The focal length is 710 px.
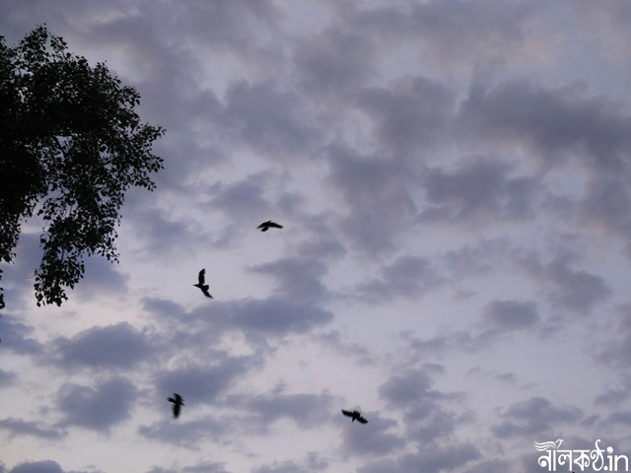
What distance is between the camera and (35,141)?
2728cm

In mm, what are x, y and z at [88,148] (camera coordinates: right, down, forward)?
(-9265, -3598, 29000)

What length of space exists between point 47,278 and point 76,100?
7197 mm

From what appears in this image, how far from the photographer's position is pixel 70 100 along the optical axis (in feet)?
93.1

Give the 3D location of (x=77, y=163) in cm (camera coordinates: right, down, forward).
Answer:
(-968, -299, 2891)

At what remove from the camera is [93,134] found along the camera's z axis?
29094mm

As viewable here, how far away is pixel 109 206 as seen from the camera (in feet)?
98.2

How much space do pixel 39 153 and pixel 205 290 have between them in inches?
396

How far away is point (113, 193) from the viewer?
30.0 meters

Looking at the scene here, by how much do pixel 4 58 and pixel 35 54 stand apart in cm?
126

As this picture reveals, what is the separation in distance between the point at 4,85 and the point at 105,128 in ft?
13.6

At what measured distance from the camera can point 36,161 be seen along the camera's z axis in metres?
27.9

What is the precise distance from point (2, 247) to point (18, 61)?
7288mm

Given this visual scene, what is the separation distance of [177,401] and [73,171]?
11055mm

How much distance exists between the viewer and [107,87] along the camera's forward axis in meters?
29.2

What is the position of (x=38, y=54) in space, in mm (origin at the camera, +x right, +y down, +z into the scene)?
(-10911, -7177, 28062)

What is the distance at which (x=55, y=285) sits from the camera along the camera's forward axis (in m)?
28.1

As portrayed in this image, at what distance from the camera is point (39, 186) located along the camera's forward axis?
27.8 metres
